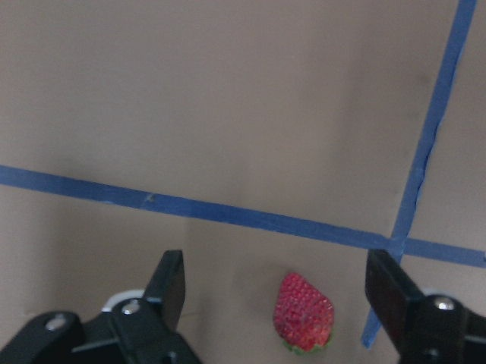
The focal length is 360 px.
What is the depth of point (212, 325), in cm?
19.9
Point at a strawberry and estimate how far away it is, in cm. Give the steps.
Position in the image: (304, 311)
Endpoints: (275, 307), (332, 322)
Span in pixels = sqrt((332 - 275)^2 + (322 - 307)^2) = 59 px
Real span: about 3.0 cm
Depth = focal length * real span / span in pixels = 360 * 3.0 / 59 = 18.3 cm
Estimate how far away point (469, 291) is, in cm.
20.9
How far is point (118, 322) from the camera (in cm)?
9.7
